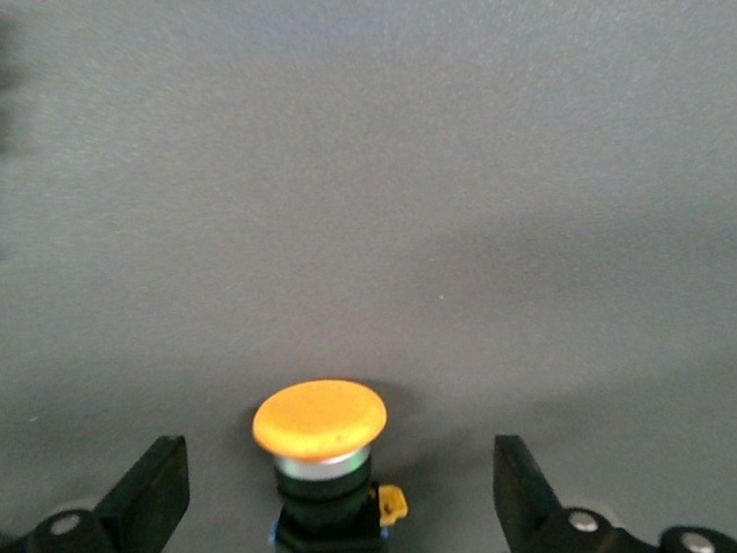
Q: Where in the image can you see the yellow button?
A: column 321, row 423
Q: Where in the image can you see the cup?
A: not in the image
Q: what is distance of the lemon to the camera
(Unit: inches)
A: no lemon visible
